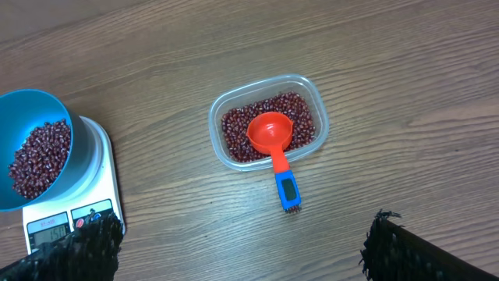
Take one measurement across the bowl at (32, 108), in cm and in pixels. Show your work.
Real span ~ 15.1 cm
Edges: (46, 93), (46, 200)
Span in pixels = 200 - 93 = 107 px
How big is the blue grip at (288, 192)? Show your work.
Real span ~ 4.1 cm
Edges: (283, 172), (292, 206)
Span in pixels = sqrt((292 - 283)**2 + (206 - 172)**2) = 35 px
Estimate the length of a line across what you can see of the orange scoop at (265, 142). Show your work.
Real span ~ 5.7 cm
Edges: (250, 141), (289, 144)
Span in pixels = sqrt((289 - 250)**2 + (144 - 141)**2) = 39 px
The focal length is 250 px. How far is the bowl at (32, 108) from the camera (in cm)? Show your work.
Depth = focal length * real span / span in pixels = 250 * 15.1 / 107 = 35.3 cm
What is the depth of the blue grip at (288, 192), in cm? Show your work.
Depth = focal length * real span / span in pixels = 250 * 4.1 / 35 = 29.3 cm
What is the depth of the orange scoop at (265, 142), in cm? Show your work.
Depth = focal length * real span / span in pixels = 250 * 5.7 / 39 = 36.5 cm
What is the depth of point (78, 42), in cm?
50.2
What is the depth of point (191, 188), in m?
0.407
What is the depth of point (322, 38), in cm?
45.1
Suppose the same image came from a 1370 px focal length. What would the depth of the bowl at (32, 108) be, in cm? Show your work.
Depth = focal length * real span / span in pixels = 1370 * 15.1 / 107 = 193.3 cm
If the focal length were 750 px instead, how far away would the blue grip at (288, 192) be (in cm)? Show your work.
Depth = focal length * real span / span in pixels = 750 * 4.1 / 35 = 87.9 cm
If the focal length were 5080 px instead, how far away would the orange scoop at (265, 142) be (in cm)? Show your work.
Depth = focal length * real span / span in pixels = 5080 * 5.7 / 39 = 742.5 cm
